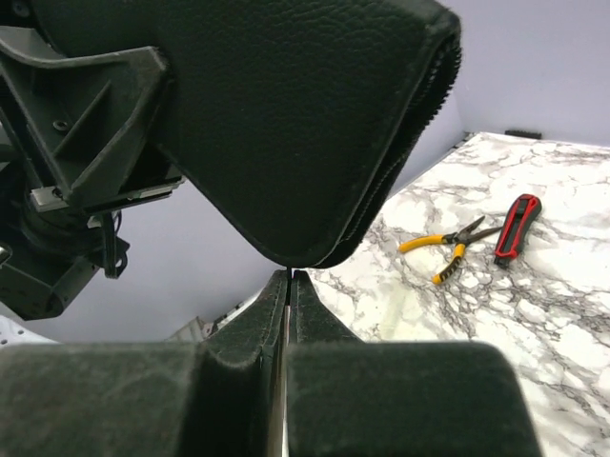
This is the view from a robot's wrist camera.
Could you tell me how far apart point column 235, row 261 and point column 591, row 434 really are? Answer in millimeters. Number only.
593

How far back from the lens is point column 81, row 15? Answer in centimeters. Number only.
15.7

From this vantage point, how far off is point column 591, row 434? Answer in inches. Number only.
13.3

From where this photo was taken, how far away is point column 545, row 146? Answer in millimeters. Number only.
691

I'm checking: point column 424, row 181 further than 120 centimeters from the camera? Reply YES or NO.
NO

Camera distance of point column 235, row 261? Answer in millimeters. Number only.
754

